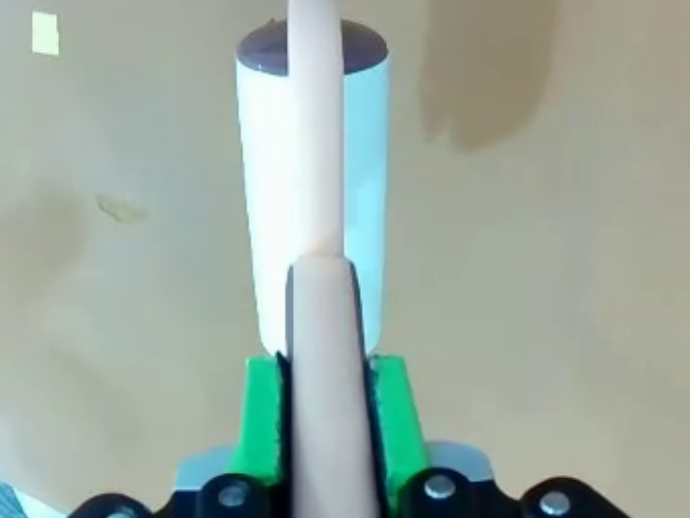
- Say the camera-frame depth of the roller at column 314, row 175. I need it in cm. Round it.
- 16 centimetres
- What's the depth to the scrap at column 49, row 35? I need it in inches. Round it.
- 15 inches
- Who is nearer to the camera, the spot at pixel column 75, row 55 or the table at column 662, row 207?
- The table at column 662, row 207
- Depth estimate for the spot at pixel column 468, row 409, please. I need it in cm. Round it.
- 36 centimetres
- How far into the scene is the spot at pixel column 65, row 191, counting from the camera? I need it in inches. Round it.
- 17 inches
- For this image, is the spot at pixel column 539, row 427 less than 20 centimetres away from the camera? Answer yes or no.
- No
